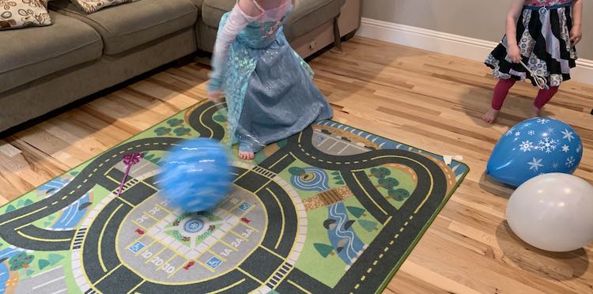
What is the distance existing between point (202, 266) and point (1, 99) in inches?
55.9

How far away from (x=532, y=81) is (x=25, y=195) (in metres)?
2.47

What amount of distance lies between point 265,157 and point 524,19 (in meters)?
1.47

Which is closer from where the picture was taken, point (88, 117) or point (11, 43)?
point (11, 43)

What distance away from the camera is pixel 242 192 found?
6.04 feet

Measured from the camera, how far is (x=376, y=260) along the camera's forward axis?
1.53 metres

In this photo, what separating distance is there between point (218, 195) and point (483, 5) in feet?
7.78

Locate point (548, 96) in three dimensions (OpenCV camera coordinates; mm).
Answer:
(1375, -278, 2277)

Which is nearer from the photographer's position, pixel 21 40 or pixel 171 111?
pixel 21 40

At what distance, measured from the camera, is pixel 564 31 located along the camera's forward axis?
2.04 m

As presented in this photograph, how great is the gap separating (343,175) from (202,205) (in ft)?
2.20

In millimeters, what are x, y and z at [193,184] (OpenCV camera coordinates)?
(-384, 140, 1553)

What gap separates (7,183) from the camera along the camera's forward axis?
6.23 feet

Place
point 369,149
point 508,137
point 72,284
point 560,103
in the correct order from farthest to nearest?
point 560,103
point 369,149
point 508,137
point 72,284

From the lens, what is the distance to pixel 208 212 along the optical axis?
5.68 ft

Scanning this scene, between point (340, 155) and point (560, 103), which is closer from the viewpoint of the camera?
point (340, 155)

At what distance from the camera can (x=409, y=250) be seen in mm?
1570

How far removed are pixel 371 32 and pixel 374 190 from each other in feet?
6.72

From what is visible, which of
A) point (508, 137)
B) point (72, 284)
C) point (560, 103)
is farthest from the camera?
point (560, 103)

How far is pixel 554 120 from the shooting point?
1.75 metres

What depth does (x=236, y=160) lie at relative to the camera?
2049mm

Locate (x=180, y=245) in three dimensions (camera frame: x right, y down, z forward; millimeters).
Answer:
(-441, 374, 1587)

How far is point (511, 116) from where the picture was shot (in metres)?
2.42
